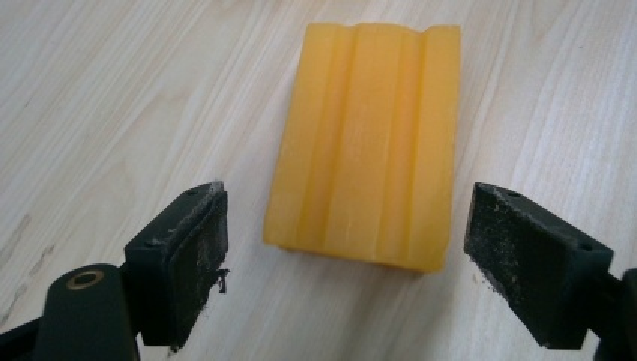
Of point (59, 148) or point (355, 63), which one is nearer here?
point (355, 63)

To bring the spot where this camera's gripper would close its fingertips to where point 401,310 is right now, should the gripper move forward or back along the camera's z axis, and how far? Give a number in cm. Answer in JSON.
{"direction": "forward", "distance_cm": 2.7}

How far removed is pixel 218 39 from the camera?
201 millimetres

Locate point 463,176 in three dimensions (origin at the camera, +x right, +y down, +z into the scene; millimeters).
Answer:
(68, -2, 152)

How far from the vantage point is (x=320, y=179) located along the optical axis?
0.13m

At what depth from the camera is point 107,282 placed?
6.1 centimetres

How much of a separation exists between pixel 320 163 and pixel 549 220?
81mm

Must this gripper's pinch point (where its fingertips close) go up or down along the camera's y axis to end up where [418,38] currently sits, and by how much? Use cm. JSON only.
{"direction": "up", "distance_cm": 7.0}

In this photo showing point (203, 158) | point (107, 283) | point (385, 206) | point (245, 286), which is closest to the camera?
point (107, 283)

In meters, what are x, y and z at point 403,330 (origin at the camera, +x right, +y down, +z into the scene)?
(0.036, 0.063, 0.138)

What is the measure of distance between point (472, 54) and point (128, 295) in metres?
0.18

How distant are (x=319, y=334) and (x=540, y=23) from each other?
191mm

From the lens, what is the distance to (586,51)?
0.16 meters

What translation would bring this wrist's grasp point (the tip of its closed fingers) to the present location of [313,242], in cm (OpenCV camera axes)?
(-1.2, 1.6, 1.2)

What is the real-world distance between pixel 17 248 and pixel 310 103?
0.18 m

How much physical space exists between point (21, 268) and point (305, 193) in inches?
6.65

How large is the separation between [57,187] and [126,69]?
0.270 feet

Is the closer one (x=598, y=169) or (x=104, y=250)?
(x=598, y=169)

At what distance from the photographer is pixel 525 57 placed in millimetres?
164

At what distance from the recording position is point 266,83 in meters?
0.19

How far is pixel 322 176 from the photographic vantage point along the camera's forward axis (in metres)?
0.13

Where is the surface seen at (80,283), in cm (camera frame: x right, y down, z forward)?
(-4.7, 2.0, 6.3)

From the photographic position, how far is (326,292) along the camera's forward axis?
14.7 centimetres

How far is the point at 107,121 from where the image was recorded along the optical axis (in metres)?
0.20

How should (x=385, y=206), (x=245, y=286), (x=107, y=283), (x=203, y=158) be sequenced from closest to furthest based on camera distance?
(x=107, y=283) → (x=385, y=206) → (x=245, y=286) → (x=203, y=158)

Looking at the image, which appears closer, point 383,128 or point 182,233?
point 182,233

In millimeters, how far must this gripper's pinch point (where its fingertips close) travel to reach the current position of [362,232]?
17
